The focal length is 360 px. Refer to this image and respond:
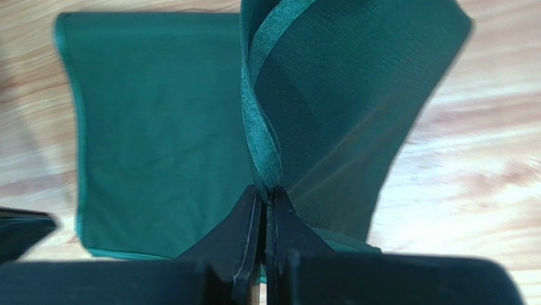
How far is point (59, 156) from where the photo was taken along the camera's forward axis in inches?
13.78

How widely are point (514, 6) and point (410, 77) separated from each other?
0.084 meters

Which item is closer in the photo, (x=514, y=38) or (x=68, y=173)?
(x=514, y=38)

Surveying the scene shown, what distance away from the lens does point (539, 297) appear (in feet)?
0.987

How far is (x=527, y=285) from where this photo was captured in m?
0.300

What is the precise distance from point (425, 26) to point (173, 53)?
0.198 m

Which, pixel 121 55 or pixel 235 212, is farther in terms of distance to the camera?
pixel 121 55

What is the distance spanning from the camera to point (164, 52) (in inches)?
12.04

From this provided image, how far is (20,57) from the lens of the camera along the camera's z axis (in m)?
0.331

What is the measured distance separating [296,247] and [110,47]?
0.295m

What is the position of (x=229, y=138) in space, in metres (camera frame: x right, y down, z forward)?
(-0.035, -0.012, 0.315)

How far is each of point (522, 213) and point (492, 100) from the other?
93 millimetres

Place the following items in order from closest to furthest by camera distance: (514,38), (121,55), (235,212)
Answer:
(235,212), (514,38), (121,55)

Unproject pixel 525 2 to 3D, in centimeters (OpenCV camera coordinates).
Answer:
(17.7, -10.4, 25.2)

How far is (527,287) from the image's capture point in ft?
0.986

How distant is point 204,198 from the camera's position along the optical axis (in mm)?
333

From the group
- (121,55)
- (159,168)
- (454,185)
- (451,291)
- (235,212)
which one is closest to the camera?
(451,291)

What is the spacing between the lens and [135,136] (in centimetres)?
33.1

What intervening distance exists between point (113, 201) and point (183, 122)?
11.1cm

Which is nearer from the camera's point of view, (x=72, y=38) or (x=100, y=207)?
(x=72, y=38)

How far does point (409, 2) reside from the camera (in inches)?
10.02

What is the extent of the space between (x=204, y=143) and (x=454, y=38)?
213mm

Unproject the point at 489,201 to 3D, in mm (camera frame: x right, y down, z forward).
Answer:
(173, 39, 289)
